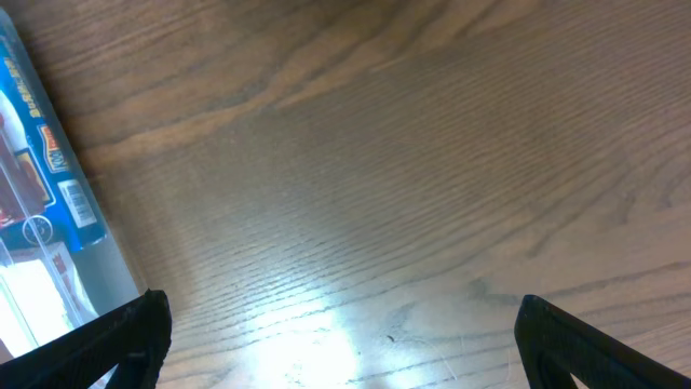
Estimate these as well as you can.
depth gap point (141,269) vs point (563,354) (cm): 20.4
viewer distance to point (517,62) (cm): 26.0
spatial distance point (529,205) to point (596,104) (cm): 9.1
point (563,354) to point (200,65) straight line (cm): 27.1
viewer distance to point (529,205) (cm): 27.6
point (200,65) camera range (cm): 25.7
